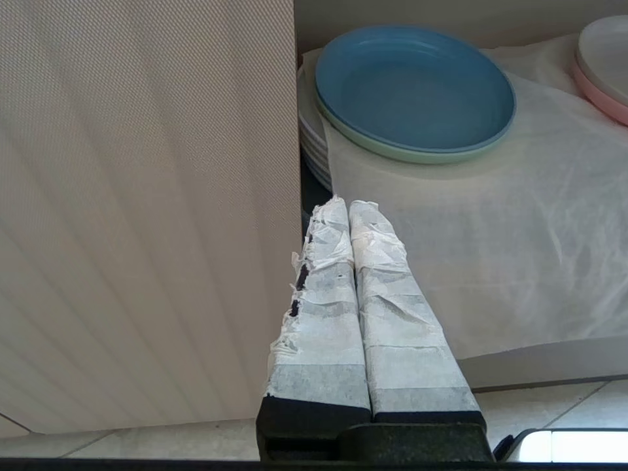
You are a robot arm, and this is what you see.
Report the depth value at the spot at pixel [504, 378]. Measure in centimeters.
roughly 62.5 cm
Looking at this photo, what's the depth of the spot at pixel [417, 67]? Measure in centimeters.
roughly 45.4 cm
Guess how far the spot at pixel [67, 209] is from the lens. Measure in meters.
roughly 0.282 m
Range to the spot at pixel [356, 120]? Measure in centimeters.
roughly 38.4 cm
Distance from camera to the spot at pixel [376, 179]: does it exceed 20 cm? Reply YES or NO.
YES
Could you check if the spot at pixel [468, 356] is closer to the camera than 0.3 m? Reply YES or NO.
NO
